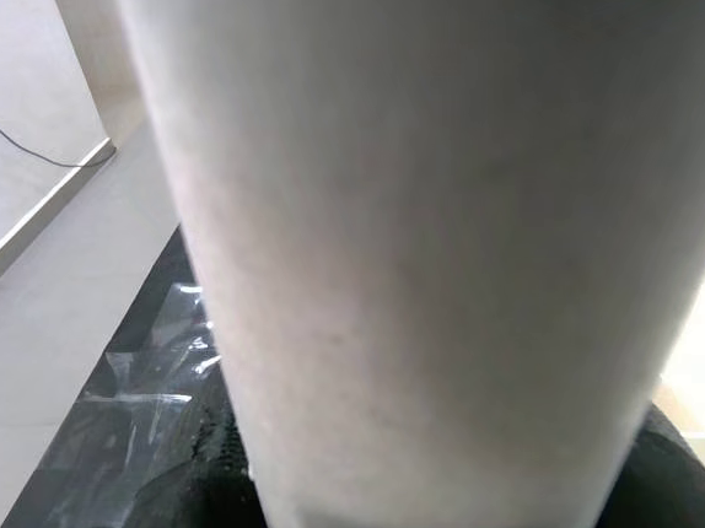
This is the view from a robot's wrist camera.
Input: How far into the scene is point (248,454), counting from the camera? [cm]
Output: Estimated at 6.4 centimeters.
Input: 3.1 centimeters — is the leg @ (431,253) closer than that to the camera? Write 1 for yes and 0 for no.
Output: 0
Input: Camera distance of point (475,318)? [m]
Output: It's 0.050 meters away.
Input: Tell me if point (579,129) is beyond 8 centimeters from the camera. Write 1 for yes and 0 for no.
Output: 0
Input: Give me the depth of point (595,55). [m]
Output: Looks like 0.043 meters.
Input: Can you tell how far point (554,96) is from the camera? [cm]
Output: 4.3 centimeters or so.
